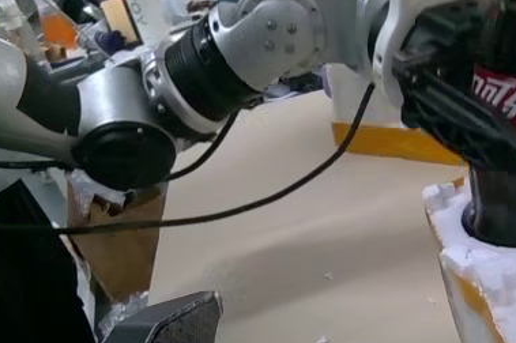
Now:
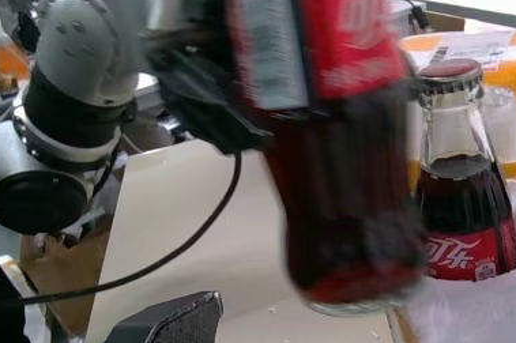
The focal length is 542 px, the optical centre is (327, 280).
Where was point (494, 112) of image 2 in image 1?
out of view
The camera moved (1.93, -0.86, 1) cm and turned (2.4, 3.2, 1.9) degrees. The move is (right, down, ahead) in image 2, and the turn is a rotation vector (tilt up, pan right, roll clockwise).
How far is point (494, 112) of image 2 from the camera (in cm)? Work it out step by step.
Match in image 1: out of view, so can't triangulate
Depth ≈ 46.5 cm
